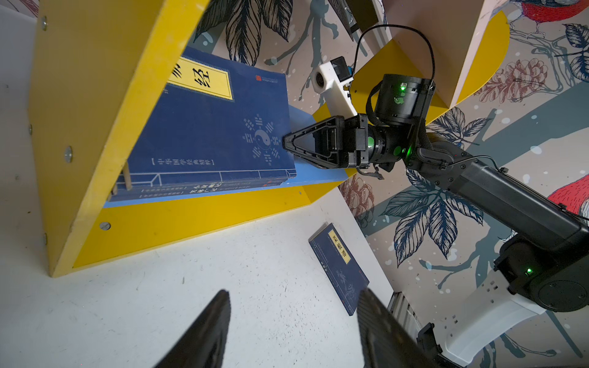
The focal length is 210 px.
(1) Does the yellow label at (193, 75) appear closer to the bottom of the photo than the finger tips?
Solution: No
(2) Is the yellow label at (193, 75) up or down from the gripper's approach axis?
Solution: Up
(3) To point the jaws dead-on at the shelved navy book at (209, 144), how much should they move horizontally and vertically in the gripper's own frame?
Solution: Left by 74 mm, then up by 29 mm
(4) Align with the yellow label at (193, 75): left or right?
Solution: Left
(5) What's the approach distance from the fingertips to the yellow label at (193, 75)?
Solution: About 158 mm
